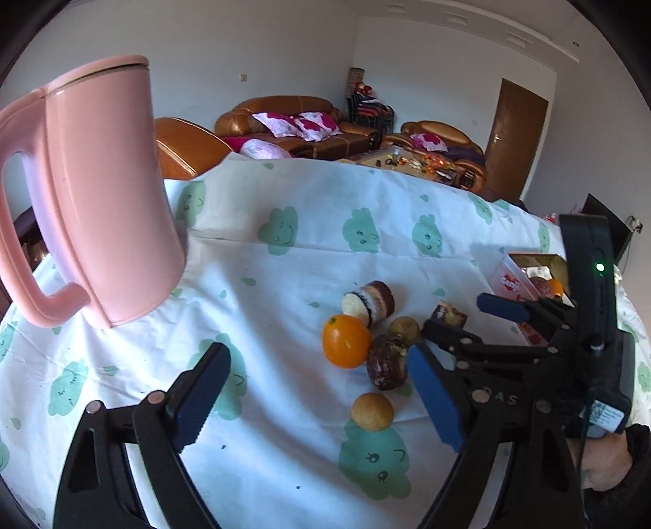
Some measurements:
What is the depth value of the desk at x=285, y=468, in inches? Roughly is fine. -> 4
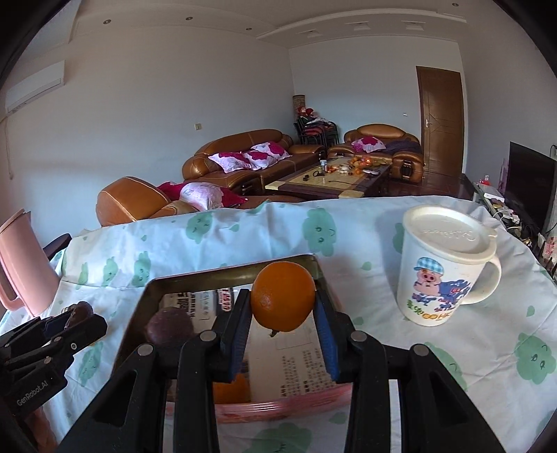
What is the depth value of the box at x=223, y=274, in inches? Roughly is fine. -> 9
